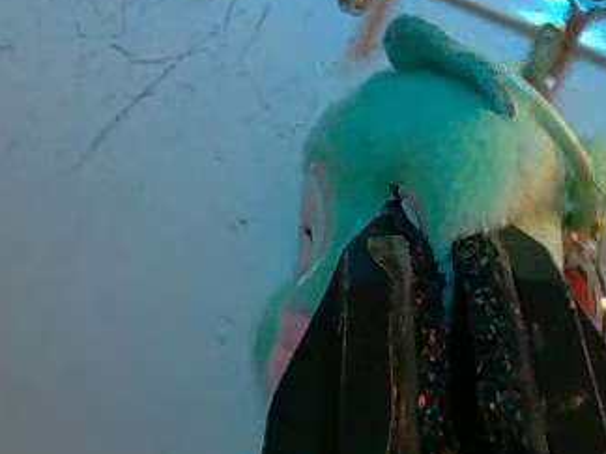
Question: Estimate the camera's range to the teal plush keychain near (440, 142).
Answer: 10.1 cm.

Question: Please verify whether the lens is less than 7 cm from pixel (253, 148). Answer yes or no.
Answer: No.

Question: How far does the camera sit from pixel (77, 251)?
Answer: 18.9 cm.

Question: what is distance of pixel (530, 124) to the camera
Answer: 10.7 cm.

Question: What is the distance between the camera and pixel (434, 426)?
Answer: 7.1 cm.

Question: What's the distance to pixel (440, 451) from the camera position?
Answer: 7.0 cm.

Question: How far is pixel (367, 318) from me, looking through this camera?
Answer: 8.0 cm.

